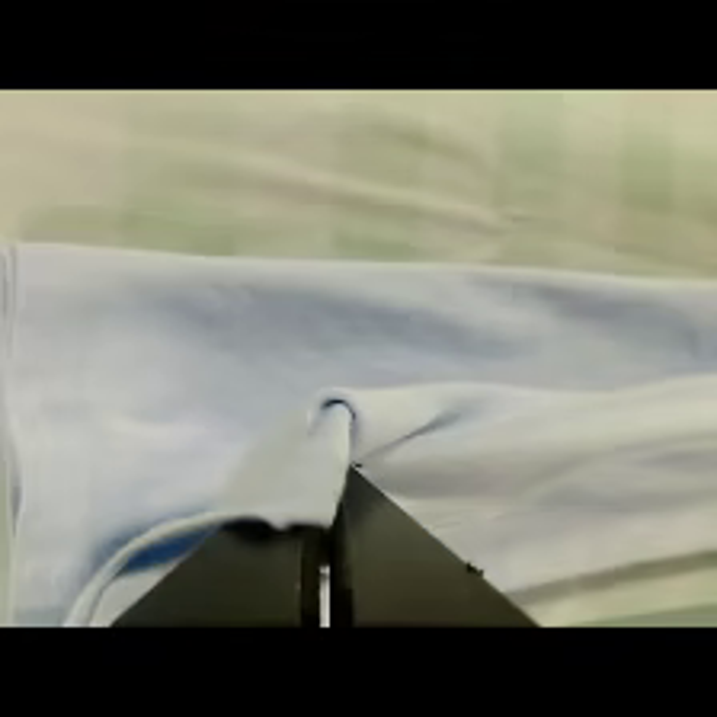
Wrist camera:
Operator: Give the depth of the surface at 596,174 relative to the camera. [centimetres] Roughly is fine. Just the number.
Robot: 35
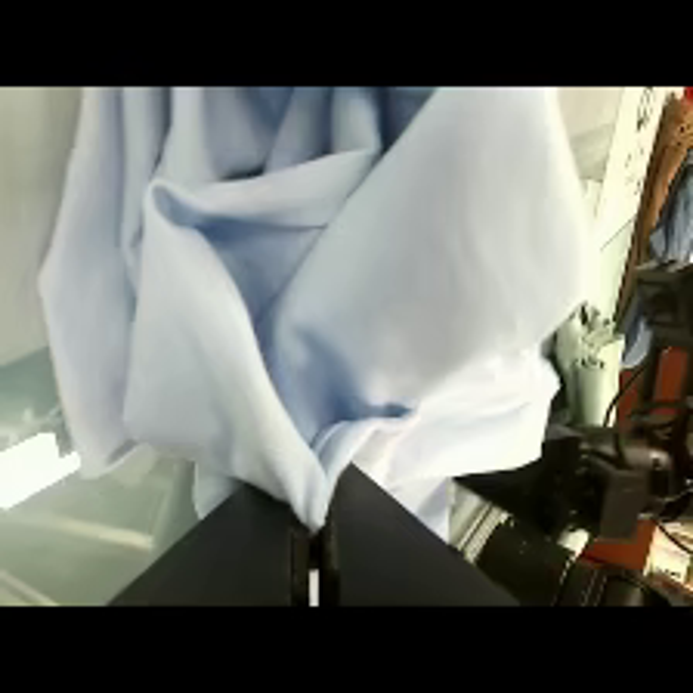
Operator: Give the depth of the surface at 69,146 relative to the camera. [centimetres] Roughly is fine. Just the number.
Robot: 19
